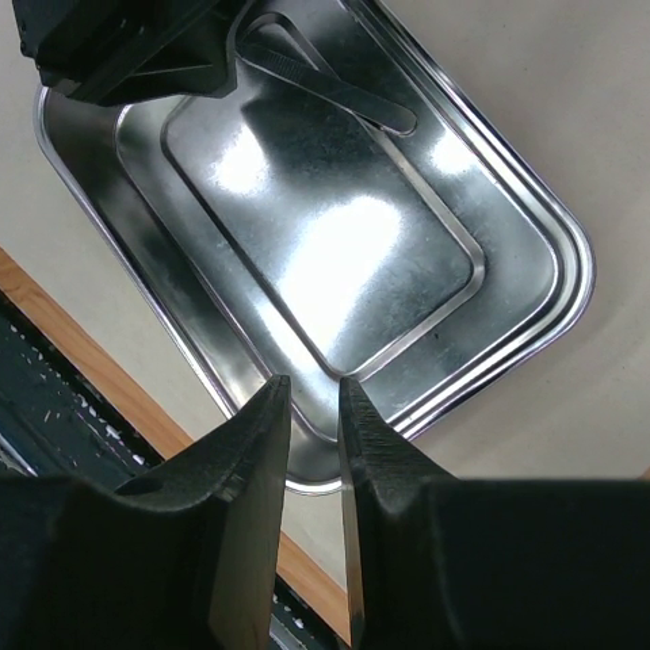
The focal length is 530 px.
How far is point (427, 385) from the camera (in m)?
0.242
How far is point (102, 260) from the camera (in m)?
0.302
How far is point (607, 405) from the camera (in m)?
0.220
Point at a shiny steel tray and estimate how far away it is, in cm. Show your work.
Pixel: (305, 243)
Endpoints: (157, 313), (464, 100)
Apparent span = sqrt((464 - 157)**2 + (313 - 100)**2) = 374 px
Physical span ~ 16.6 cm
Distance = focal length * physical span / apparent span = 530 * 16.6 / 374 = 23.5 cm
